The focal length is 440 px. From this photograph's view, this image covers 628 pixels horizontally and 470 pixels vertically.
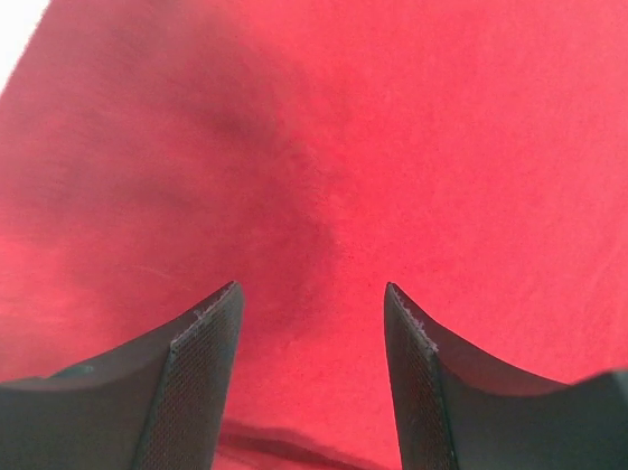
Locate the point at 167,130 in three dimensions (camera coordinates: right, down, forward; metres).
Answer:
(-0.053, -0.038, 0.162)

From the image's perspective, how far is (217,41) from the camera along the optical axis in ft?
0.520

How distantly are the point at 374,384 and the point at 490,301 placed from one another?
0.089 metres

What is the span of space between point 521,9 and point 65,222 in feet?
0.715

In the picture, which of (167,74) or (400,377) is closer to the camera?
(400,377)

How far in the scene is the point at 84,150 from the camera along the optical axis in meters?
0.153

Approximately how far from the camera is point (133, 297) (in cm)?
17.8

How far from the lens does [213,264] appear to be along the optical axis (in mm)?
186

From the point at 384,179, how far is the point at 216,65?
8.9 cm

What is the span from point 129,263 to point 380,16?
141mm

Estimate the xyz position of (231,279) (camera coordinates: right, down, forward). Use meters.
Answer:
(-0.036, 0.019, 0.192)

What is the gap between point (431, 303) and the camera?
248 millimetres

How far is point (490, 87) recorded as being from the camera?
0.213 meters

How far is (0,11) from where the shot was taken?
132 millimetres

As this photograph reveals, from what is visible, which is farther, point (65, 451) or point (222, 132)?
point (222, 132)

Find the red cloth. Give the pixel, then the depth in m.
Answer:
[418, 137], 0.206 m

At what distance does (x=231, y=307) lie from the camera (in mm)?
137
